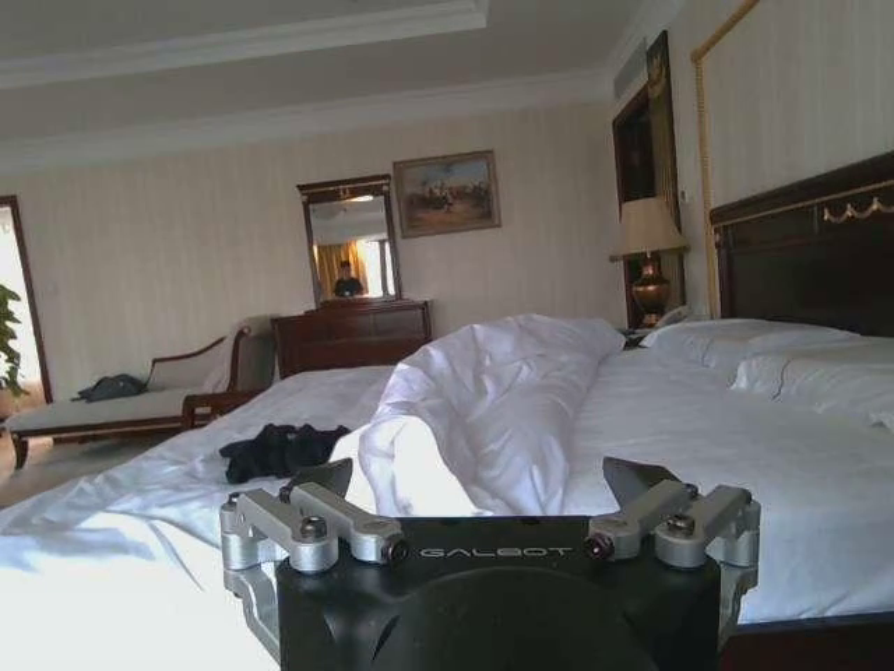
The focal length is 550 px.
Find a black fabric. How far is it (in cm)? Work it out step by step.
Pixel: (122, 385)
Opposite edges: (79, 392), (142, 382)
Apparent size = √((142 − 79)² + (392 − 382)²) = 64 px
True size ≈ 47.0 cm
Depth = focal length × true size ÷ apparent size = 550 × 47.0 ÷ 64 = 403.9 cm
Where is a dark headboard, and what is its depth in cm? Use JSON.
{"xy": [805, 248], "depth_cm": 193.9}
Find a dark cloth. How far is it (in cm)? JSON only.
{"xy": [281, 450], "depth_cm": 108.3}
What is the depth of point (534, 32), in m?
3.39
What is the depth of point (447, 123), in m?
4.20
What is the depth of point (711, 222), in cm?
256.7
